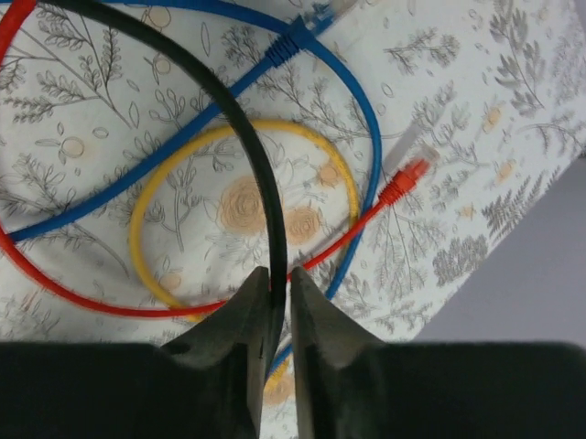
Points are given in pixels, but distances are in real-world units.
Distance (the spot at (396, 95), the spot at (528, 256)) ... 26.8 cm
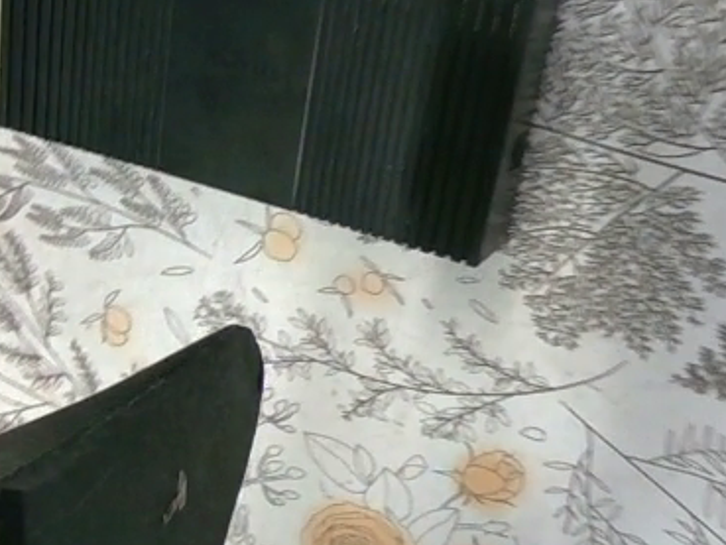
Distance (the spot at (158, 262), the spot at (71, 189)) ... 3.5 cm
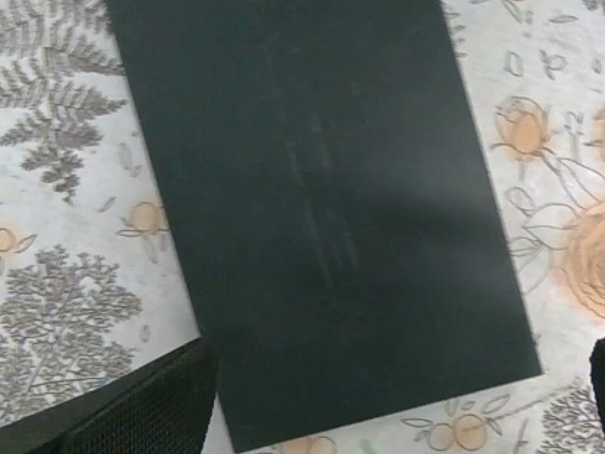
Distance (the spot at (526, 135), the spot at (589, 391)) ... 9.0 cm
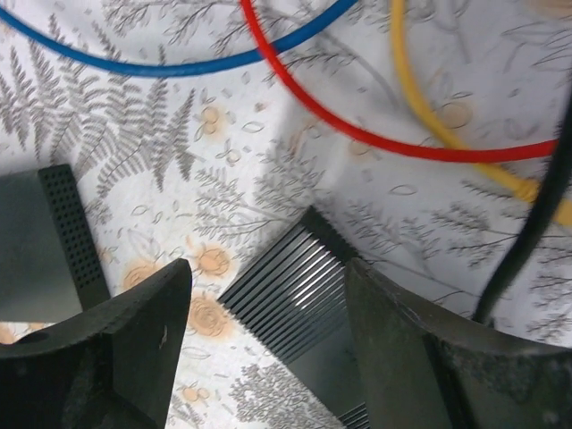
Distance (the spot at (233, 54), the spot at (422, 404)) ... 17.1 cm
